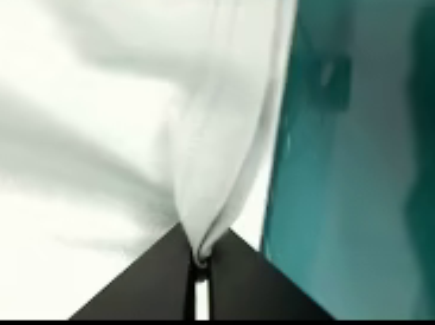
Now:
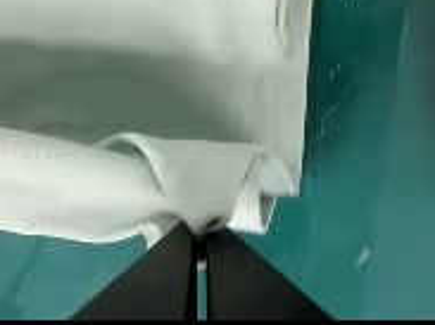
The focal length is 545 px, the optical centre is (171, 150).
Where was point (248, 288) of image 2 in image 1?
on the gripper
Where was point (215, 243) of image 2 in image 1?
on the gripper
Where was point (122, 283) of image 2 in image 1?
on the gripper
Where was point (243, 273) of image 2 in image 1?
on the gripper
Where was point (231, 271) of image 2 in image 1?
on the gripper
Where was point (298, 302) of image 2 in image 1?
on the gripper
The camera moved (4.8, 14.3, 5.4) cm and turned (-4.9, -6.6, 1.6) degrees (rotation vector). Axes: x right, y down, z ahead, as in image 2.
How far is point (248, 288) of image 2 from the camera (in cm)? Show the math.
In image 1: it moves with the camera, so can't triangulate
Estimated depth ≈ 11.9 cm
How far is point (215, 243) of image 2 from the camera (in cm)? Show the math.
In image 1: it moves with the camera, so can't triangulate
Estimated depth ≈ 14.4 cm
